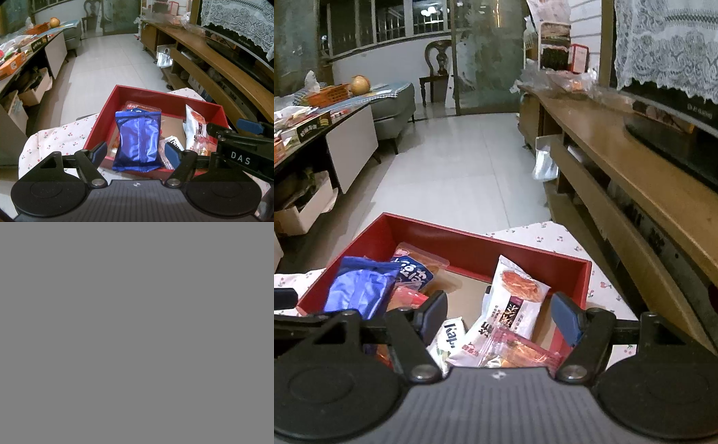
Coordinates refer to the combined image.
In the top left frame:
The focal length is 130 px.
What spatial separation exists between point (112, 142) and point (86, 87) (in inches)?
29.02

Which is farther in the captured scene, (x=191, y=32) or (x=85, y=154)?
(x=191, y=32)

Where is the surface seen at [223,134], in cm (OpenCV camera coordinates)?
(9.4, 2.1, 11.7)

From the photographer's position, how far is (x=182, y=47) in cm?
63.6

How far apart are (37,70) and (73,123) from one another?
2.121 ft

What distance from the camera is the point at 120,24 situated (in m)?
2.077

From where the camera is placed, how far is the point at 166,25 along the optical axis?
2.652 feet

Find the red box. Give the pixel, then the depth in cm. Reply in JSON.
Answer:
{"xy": [167, 99], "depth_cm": 31.1}

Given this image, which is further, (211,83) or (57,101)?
(57,101)

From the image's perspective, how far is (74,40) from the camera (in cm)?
113.7

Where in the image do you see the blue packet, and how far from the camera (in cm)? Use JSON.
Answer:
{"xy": [139, 142], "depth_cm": 19.1}

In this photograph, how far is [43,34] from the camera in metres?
0.856

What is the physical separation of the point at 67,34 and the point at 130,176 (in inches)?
58.14

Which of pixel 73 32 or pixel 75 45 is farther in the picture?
pixel 75 45

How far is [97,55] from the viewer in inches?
51.69

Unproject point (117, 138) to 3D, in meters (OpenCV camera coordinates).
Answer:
(-0.045, 0.054, 0.291)

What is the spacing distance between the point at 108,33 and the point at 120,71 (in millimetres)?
1631

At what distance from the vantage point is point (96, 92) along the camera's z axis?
2.821 ft

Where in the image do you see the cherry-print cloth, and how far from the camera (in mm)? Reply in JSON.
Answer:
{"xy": [56, 136], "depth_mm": 277}

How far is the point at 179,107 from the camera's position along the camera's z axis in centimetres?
31.6
